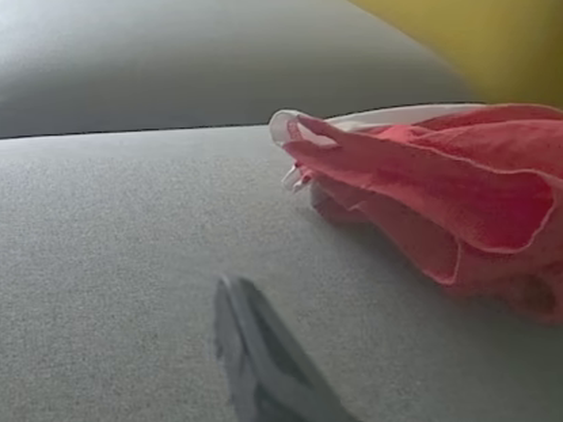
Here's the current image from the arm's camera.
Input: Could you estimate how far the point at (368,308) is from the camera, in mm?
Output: 310 mm.
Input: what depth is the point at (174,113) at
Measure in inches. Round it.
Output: 26 in.
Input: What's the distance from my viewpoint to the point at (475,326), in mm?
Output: 311 mm.
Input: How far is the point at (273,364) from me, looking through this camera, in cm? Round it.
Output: 9 cm.
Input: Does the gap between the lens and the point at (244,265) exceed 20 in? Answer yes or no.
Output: No.
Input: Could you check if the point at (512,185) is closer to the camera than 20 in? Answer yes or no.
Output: Yes.
